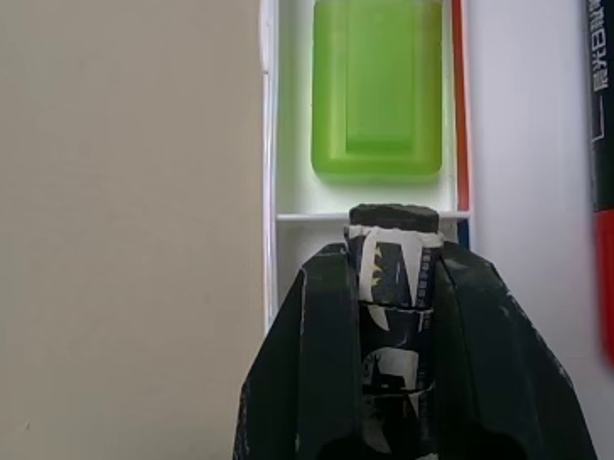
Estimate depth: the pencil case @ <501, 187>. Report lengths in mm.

Approx. 132 millimetres.

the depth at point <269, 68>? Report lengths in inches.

Approx. 5.2 inches.

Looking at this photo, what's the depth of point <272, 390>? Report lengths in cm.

Approx. 8.7 centimetres.

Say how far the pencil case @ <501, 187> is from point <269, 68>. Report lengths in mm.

Approx. 52 millimetres.

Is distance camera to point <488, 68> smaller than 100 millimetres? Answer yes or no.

No.

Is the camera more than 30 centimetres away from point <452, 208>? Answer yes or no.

No.

